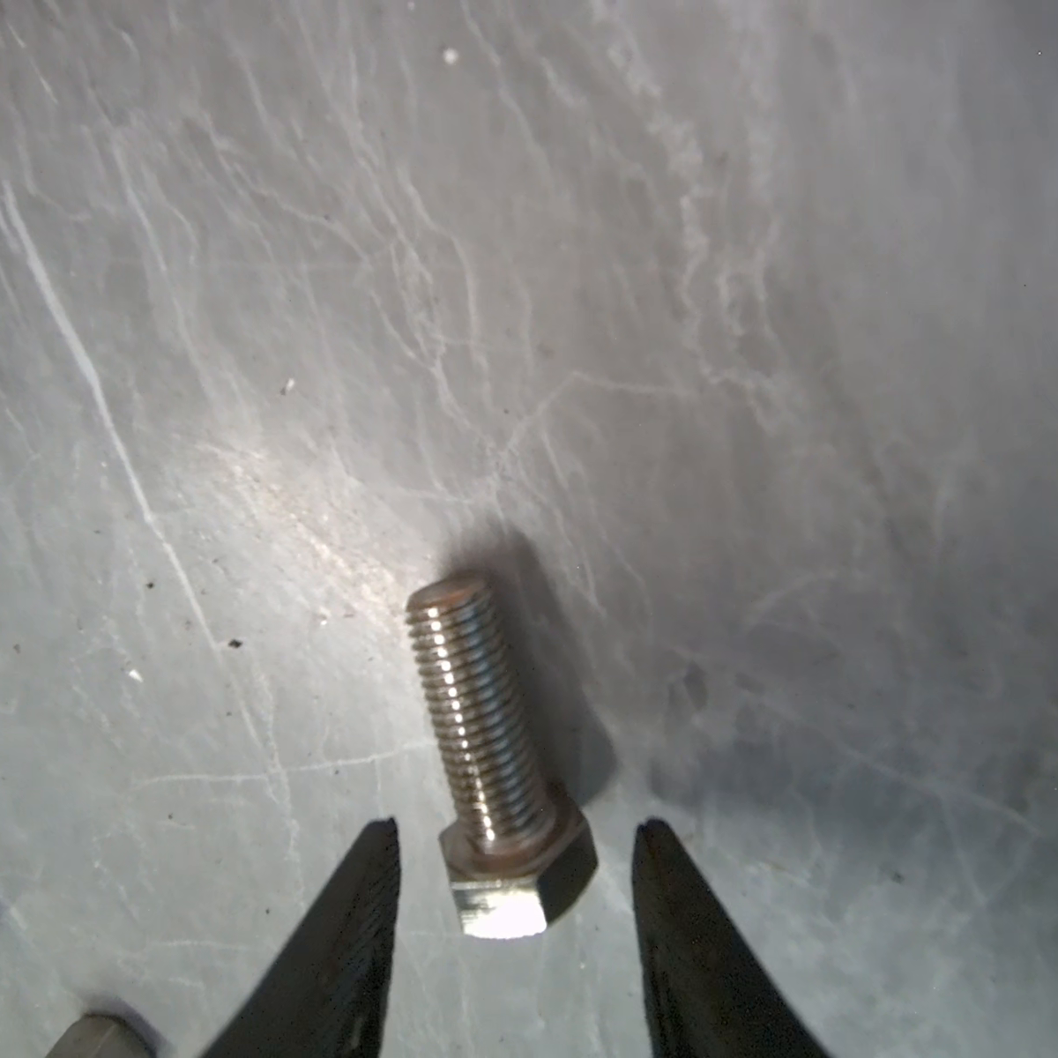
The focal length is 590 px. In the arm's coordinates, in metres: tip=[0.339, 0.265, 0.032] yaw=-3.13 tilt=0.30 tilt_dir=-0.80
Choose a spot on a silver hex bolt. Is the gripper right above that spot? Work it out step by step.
Silver hex bolt: at (485, 724)
Spot straight below the gripper: (509, 853)
Offset right in the picture ≈ -0.004 m
Offset up in the picture ≈ 0.020 m
Picture right, in the arm's axes = (cos(yaw), sin(yaw)) = (cos(-3.13), sin(-3.13)) = (-1.000, -0.012)
Picture up, in the arm's axes = (-sin(yaw), cos(yaw)) = (0.012, -1.000)
Move = offset right * picture right + offset up * picture up = -0.004 * (-1.000, -0.012) + 0.020 * (0.012, -1.000) = (0.004, -0.020) m
Goal = tip + move = (0.339, 0.265) + (0.004, -0.020) = (0.343, 0.245) m
Distance to move = sqrt(0.004^2 + (-0.020)^2) = 0.02040 m
Lined up (within 0.02 m)? 0.02040 >= 0.02, so no
